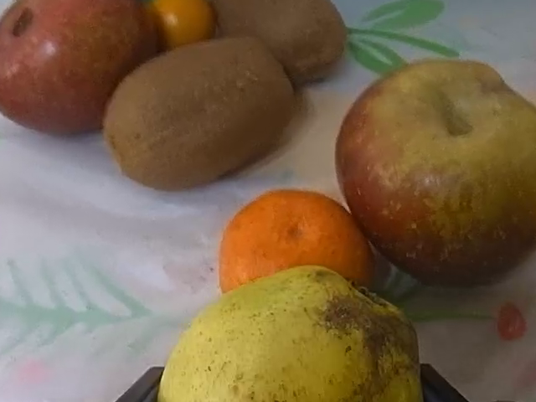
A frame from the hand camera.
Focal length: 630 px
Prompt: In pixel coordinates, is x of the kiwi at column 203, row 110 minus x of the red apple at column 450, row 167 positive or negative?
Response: Negative

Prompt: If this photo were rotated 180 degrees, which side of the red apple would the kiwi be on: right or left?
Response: Right

